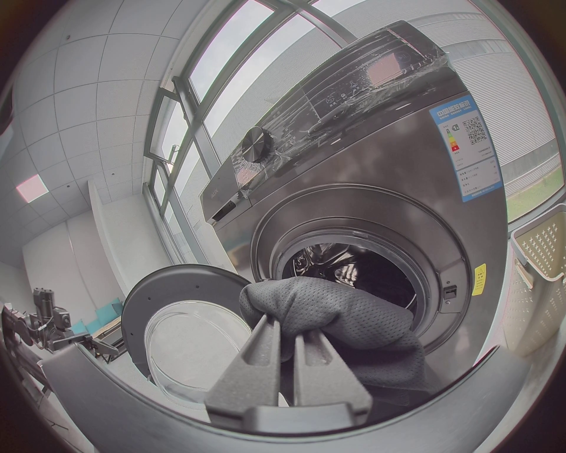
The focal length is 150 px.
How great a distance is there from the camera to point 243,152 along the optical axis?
9.56 inches

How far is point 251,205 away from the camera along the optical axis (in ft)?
0.967

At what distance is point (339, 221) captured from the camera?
221 millimetres

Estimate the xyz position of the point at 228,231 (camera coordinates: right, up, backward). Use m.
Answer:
(-0.145, -0.015, -0.386)

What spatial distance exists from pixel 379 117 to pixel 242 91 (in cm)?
144.6

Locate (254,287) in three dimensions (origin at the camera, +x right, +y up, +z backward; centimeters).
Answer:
(-1.9, -3.9, -9.2)

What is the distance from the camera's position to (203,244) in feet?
7.502

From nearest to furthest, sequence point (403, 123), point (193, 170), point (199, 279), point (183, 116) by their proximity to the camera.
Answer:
1. point (403, 123)
2. point (199, 279)
3. point (183, 116)
4. point (193, 170)

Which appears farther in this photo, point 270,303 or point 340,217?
point 340,217

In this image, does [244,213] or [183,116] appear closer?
[244,213]

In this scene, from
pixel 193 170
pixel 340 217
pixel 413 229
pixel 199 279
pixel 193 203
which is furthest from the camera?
pixel 193 203

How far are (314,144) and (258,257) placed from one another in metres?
0.273

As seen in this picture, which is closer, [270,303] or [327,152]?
[270,303]

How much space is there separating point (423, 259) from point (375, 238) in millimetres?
78

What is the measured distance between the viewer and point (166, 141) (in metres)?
1.906

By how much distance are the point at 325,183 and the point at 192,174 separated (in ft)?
7.050

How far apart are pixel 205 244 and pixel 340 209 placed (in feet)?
7.943

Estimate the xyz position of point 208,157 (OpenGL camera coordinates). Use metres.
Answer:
(-0.746, 0.681, -1.343)

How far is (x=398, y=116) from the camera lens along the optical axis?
0.120 m

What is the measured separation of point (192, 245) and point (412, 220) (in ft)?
9.363

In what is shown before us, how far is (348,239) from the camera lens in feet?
0.699

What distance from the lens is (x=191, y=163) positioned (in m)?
1.725

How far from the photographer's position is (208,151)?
135.4cm
